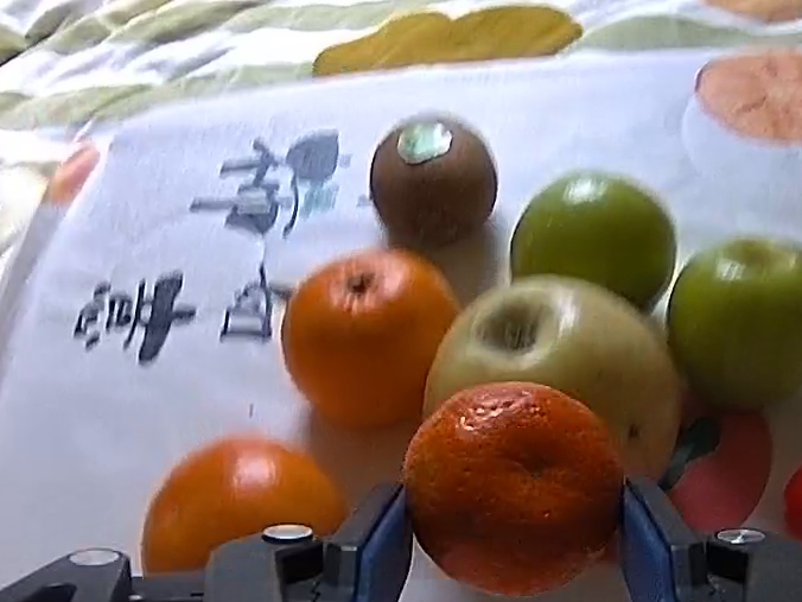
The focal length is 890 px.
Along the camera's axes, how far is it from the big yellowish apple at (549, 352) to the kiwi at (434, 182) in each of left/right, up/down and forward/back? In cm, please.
3.8 cm to the left, 5.6 cm up and 9.9 cm forward
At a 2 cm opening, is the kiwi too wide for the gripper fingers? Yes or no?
yes
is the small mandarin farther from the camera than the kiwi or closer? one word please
closer
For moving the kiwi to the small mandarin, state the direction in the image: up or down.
down
